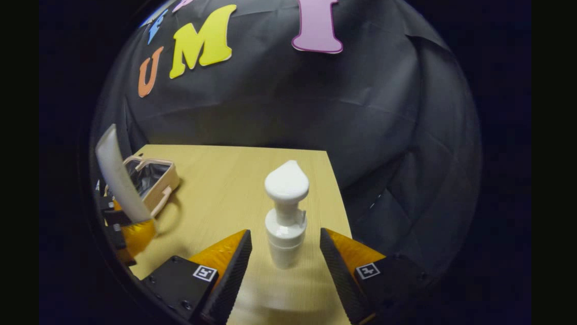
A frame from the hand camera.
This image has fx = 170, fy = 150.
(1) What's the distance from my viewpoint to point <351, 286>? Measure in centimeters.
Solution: 6.0
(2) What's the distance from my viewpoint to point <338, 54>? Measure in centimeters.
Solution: 46.7
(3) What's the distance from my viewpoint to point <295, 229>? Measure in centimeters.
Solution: 16.1
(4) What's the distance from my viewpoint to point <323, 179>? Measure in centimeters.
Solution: 48.4
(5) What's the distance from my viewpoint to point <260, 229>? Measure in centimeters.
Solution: 32.4
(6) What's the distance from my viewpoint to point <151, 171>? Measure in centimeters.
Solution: 42.7
